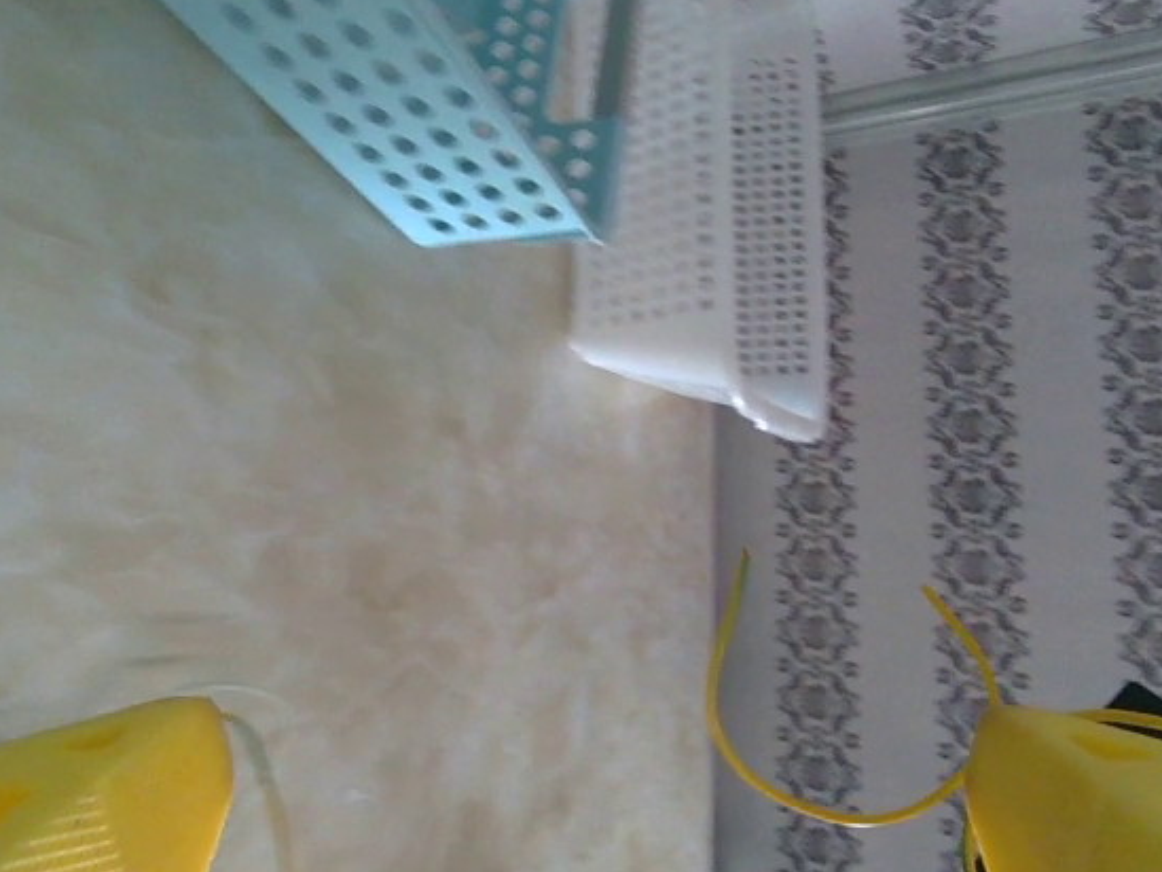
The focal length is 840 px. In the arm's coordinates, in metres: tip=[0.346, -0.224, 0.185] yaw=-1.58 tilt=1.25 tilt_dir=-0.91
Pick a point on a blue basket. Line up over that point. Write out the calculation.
Blue basket: at (401, 43)
Going straight down, the gripper lands: left of the image
Gap right in the image ≈ 0.080 m
Gap up in the image ≈ 0.167 m
Image right, in the arm's axes = (cos(yaw), sin(yaw)) = (cos(-1.58), sin(-1.58)) = (-0.009, -1.000)
Image up, in the arm's axes = (-sin(yaw), cos(yaw)) = (1.000, -0.009)
Move = gap right × image right + gap up × image up = 0.080 × (-0.009, -1.000) + 0.167 × (1.000, -0.009) = (0.166, -0.082) m
Target = tip + move = (0.346, -0.224) + (0.166, -0.082) = (0.512, -0.306) m
Length of the move = √(0.166² + (-0.082)²) = 0.185 m
Lined up before moving (within 0.02 m)? 0.185 ≥ 0.02, so no
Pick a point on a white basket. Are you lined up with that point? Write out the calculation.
White basket: at (701, 305)
Going straight down, the gripper lands: left of the image
Gap right in the image ≈ 0.285 m
Gap up in the image ≈ 0.152 m
Image right, in the arm's axes = (cos(yaw), sin(yaw)) = (cos(-1.58), sin(-1.58)) = (-0.009, -1.000)
Image up, in the arm's axes = (-sin(yaw), cos(yaw)) = (1.000, -0.009)
Move = gap right × image right + gap up × image up = 0.285 × (-0.009, -1.000) + 0.152 × (1.000, -0.009) = (0.149, -0.286) m
Target = tip + move = (0.346, -0.224) + (0.149, -0.286) = (0.495, -0.510) m
Length of the move = √(0.149² + (-0.286)²) = 0.322 m
Lined up (within 0.02 m)? 0.322 ≥ 0.02, so no
